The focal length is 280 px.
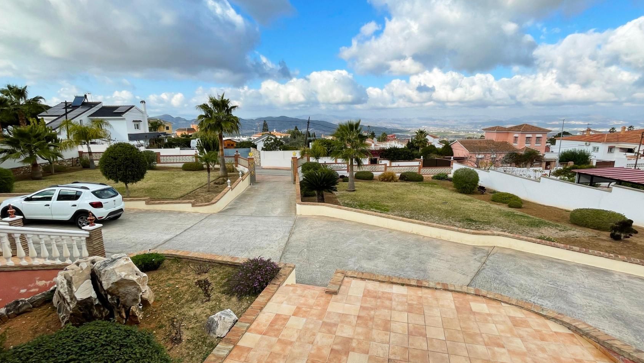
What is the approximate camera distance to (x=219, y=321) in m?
4.95

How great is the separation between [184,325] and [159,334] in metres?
0.38

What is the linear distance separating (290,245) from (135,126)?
4742 centimetres

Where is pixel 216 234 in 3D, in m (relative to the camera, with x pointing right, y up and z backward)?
(-3.86, -1.96, -10.66)

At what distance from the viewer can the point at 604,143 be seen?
41.3m

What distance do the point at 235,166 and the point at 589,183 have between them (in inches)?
1114

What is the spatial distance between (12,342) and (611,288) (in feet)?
43.3

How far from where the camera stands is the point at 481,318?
5269 mm

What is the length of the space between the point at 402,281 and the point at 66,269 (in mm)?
6402

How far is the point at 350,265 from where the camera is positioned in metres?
8.40

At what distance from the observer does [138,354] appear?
10.0ft

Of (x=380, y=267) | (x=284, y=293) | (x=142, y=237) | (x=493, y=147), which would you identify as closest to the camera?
(x=284, y=293)

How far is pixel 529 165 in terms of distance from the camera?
4097 centimetres

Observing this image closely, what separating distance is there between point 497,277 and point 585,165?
1572 inches

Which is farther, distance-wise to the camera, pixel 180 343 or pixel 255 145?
pixel 255 145

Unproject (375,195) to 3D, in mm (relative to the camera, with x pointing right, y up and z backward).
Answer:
(4005, -1022, -20736)

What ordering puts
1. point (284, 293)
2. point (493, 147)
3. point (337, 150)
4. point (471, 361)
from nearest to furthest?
1. point (471, 361)
2. point (284, 293)
3. point (337, 150)
4. point (493, 147)

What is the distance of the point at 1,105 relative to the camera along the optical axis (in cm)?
2389

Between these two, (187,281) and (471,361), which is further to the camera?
(187,281)

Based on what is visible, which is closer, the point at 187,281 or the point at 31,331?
the point at 31,331

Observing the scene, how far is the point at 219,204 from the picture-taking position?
48.2ft

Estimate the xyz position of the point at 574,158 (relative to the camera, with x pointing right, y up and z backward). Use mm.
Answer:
(37372, 3290, -40618)

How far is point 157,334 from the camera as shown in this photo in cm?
489
